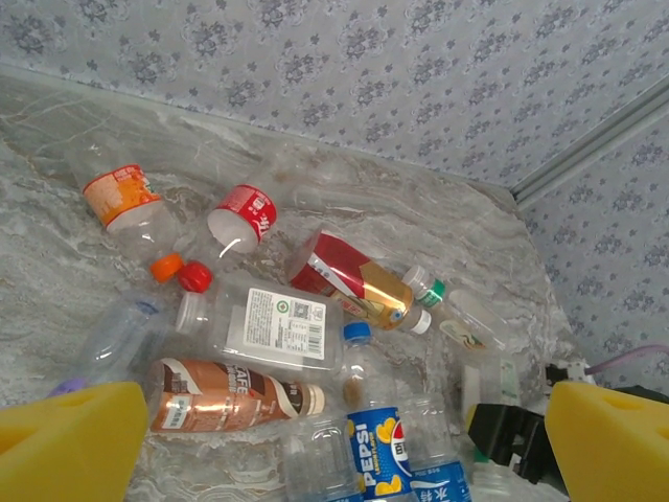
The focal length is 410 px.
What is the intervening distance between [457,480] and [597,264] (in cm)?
57.8

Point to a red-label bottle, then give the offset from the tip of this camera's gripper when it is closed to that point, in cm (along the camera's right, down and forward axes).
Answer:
(243,212), offset (-10.2, -7.6, 33.6)

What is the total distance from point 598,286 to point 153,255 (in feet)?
2.560

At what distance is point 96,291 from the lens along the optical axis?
0.380 m

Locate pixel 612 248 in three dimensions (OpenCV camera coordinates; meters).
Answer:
(0.514, -0.006, 0.766)

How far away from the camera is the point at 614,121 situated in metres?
0.753

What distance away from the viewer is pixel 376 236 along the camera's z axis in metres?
0.605

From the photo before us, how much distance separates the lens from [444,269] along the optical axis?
648 mm

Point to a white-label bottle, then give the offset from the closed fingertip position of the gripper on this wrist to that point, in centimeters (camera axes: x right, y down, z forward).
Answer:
(277, 323), offset (-6.2, 3.6, 31.0)

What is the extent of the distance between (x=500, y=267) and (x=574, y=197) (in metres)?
0.263

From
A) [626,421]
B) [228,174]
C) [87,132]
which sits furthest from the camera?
[228,174]

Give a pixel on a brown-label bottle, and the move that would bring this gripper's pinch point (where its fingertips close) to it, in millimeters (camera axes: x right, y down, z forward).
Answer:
(225,394), offset (-96, 83, 244)

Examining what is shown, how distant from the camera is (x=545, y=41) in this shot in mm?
573

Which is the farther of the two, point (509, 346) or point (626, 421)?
point (509, 346)

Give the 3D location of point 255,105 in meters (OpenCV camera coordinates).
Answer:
(-0.119, -0.207, 0.577)

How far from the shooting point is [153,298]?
40.1 cm

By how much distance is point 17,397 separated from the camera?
1.033ft

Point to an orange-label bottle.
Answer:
[122, 200]

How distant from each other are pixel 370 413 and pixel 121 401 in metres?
0.351

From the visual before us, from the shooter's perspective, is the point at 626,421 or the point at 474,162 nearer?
the point at 626,421

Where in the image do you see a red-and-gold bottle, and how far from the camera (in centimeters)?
(350, 281), 45.9 centimeters

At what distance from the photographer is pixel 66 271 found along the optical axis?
0.375 meters

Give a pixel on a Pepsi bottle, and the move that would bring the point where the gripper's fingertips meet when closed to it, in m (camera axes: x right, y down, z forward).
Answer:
(374, 445), offset (0.032, 0.149, 0.296)
